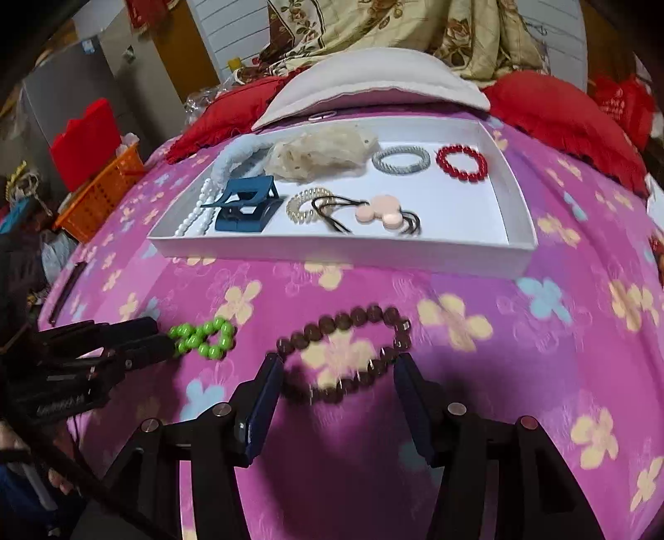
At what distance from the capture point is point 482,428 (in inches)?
2.38

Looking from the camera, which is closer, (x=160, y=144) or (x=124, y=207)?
(x=124, y=207)

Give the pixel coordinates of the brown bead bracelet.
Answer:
[344,353]

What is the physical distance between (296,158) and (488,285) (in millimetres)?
199

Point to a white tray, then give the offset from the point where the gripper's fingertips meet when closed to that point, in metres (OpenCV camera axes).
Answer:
[515,245], offset (0.097, -0.063, -0.017)

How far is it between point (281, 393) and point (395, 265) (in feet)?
0.333

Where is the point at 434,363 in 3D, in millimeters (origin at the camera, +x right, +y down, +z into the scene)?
(51, 35, 121)

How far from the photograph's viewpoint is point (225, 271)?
0.649 ft

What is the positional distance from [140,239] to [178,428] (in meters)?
0.356

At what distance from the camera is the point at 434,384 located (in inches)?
3.34

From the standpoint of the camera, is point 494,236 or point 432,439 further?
point 494,236

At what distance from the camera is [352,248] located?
0.495 feet

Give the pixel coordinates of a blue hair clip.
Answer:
[245, 207]

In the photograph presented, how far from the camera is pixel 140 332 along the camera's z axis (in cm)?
16.5

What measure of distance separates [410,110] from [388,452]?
0.467 metres

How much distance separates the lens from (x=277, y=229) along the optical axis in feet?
0.685

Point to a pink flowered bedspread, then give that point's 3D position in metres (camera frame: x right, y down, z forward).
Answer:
[512, 374], at (0.093, 0.041, 0.106)

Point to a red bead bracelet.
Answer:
(461, 162)

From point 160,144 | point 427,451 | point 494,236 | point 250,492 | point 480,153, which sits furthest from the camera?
point 160,144

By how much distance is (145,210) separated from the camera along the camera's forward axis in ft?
1.201

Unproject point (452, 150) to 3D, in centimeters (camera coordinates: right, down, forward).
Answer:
(12.8, -15.8, 22.5)

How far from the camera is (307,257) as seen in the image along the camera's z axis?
17.3 cm
